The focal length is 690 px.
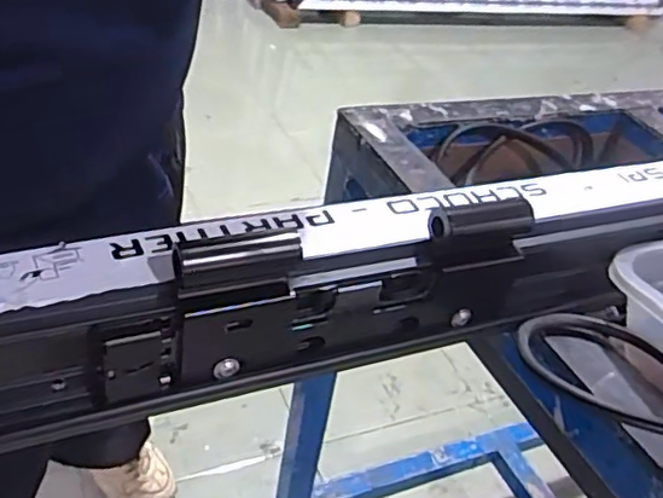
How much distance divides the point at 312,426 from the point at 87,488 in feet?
1.677

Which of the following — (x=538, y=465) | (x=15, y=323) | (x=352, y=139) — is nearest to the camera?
(x=15, y=323)

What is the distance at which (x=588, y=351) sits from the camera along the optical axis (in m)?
0.434

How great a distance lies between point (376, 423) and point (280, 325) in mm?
1119

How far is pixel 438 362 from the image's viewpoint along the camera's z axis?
154.0 cm

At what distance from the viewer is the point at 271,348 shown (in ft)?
1.177

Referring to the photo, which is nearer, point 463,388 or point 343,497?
point 343,497

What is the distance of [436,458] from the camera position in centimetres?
111.8

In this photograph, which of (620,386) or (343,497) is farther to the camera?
(343,497)

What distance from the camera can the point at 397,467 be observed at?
109.9 cm

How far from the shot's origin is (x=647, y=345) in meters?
0.426

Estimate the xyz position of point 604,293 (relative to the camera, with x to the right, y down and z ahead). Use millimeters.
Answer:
(175, 28, 442)

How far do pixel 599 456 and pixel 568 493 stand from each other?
0.795 meters

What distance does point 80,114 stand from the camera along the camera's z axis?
300 millimetres

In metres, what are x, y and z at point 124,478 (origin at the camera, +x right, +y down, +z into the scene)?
(-0.341, 0.378, 1.143)

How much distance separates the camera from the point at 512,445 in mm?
1154

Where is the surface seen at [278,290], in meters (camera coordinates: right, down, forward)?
(-0.026, 0.020, 0.339)

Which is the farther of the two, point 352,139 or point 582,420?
point 352,139

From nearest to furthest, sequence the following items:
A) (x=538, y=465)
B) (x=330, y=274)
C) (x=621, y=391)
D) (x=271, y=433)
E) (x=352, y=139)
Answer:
(x=330, y=274) < (x=621, y=391) < (x=352, y=139) < (x=538, y=465) < (x=271, y=433)

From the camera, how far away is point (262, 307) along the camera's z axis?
1.112ft

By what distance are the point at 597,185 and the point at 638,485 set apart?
19.5 centimetres

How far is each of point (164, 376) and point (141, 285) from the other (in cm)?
4.8

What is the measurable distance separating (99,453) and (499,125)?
0.719 meters
